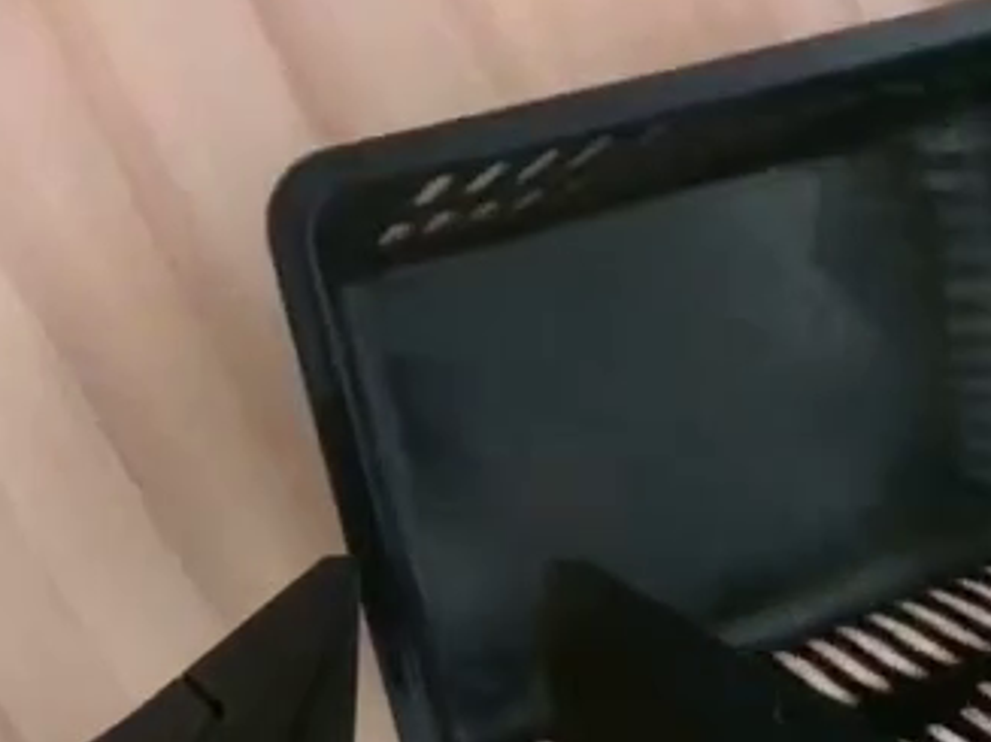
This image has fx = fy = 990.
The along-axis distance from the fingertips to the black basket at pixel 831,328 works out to 7.8 cm.
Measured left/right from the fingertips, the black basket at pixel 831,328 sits 7.2 cm right.
